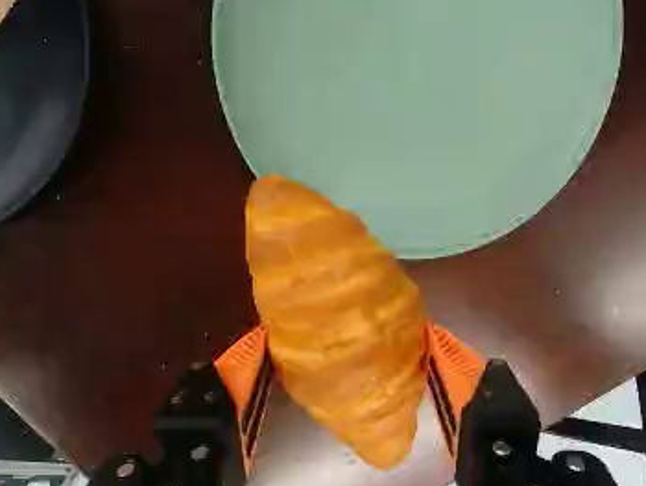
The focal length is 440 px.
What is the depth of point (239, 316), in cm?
32.8
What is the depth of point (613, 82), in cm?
28.5
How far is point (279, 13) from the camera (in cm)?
26.5
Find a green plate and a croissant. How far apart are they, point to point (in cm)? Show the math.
Green plate: at (418, 10), depth: about 27.1 cm
Croissant: at (340, 309), depth: about 15.8 cm
Gap in the image plane: about 18.1 cm
Depth gap = 27.1 - 15.8 = 11.3 cm
Total distance = sqrt(gap in the image plane^2 + depth gap^2) = sqrt(18.1^2 + 11.3^2) = 21.3 cm
